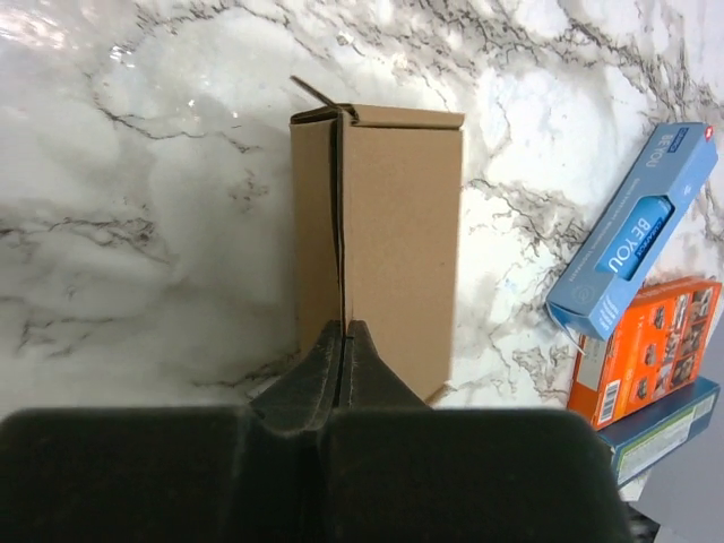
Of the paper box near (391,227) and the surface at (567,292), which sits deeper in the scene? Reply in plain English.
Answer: Of the paper box near (391,227) and the surface at (567,292), the one with the larger depth is the surface at (567,292).
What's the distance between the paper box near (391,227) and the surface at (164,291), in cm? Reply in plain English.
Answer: The vector from the paper box near (391,227) to the surface at (164,291) has a length of 9.0 cm.
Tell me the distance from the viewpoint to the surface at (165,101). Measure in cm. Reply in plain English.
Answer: The picture puts the surface at (165,101) at a depth of 15.2 cm.
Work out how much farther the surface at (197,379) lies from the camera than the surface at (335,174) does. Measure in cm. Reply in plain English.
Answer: The depth of the surface at (197,379) exceeds that of the surface at (335,174) by 5.5 cm.
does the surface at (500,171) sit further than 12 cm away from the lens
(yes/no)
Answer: yes
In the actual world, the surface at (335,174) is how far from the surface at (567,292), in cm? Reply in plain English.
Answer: In the real scene, the surface at (335,174) and the surface at (567,292) are separated by 21.9 cm, point to point.
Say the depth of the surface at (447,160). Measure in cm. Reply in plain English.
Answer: The surface at (447,160) lies at roughly 15.9 cm from the camera.
